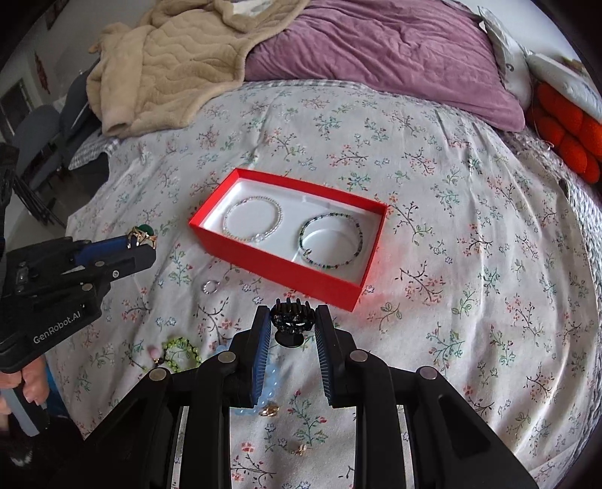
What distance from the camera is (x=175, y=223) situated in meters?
0.291

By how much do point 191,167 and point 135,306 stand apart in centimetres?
24.7

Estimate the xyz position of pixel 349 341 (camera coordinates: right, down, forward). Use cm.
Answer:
(2.2, 3.5, 8.7)

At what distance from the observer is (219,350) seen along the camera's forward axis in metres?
0.205

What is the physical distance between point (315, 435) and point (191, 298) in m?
0.190

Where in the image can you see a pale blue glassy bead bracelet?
[269,380]

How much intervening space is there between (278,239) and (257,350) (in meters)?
0.157

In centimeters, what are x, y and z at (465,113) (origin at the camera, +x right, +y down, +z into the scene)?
(41.2, -33.9, 36.3)

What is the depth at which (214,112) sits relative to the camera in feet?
1.373

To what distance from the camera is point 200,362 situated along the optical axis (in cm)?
19.6

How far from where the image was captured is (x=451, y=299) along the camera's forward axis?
19.8 centimetres

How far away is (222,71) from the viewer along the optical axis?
0.472 m

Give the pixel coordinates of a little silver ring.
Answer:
(211, 286)

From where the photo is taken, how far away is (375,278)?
23.0cm

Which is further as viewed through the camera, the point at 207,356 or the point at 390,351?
the point at 207,356

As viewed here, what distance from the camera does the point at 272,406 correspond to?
0.177 m

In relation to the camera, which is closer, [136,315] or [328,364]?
[328,364]

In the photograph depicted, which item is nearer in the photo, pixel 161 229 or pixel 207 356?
pixel 207 356

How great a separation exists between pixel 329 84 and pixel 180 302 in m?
0.519
